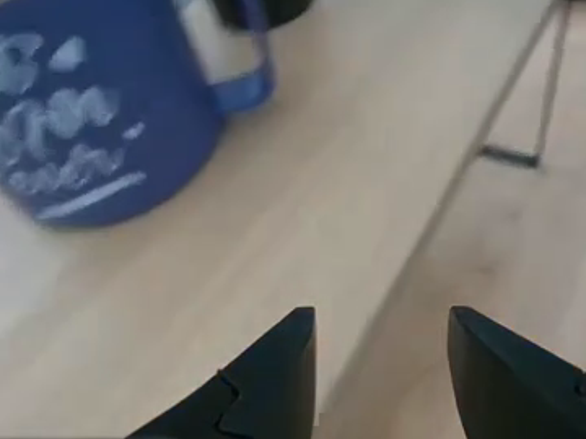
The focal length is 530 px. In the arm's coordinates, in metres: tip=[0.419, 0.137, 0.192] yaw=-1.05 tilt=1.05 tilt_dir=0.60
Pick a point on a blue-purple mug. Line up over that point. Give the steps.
Blue-purple mug: pixel (23, 36)
Spot straight below the gripper: (399, 424)
Offset right in the picture ≈ -0.101 m
Offset up in the picture ≈ 0.094 m
Picture right, in the arm's axes = (cos(yaw), sin(yaw)) = (cos(-1.05), sin(-1.05)) = (0.498, -0.867)
Picture up, in the arm's axes = (-sin(yaw), cos(yaw)) = (0.867, 0.498)
Move = offset right × picture right + offset up × picture up = -0.101 × (0.498, -0.867) + 0.094 × (0.867, 0.498) = (0.031, 0.134) m
Target = tip + move = (0.419, 0.137) + (0.031, 0.134) = (0.450, 0.271) m
Distance to move = √(0.031² + 0.134²) = 0.138 m
Already lined up (within 0.02 m)? 0.138 ≥ 0.02, so no
